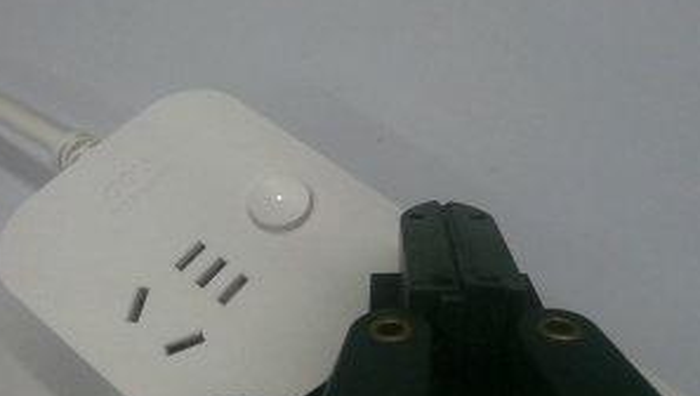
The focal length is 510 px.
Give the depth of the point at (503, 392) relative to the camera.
69 mm or so.

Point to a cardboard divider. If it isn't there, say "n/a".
n/a

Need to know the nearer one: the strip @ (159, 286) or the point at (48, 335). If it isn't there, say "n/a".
The strip @ (159, 286) is closest.

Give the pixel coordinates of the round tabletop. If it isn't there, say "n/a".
n/a

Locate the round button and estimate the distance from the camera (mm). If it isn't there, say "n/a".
(279, 201), 120 mm

